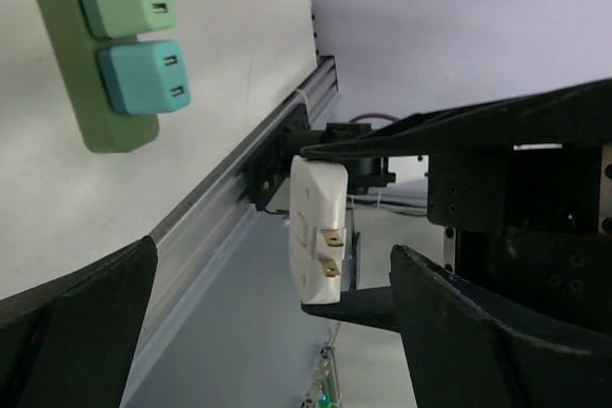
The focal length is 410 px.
If this photo were placed immediately to the right of another photo, would the green socket strip be closer to the join than to this photo's outer edge?
=> Yes.
To push the teal plug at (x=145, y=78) off the nearer of the photo's left and right edges, which side of it do I poke, right or left?
=> Right.
Splitting the photo down the middle, which half would be wrong to throw away if the green socket strip is needed, right or left?
=> Left.
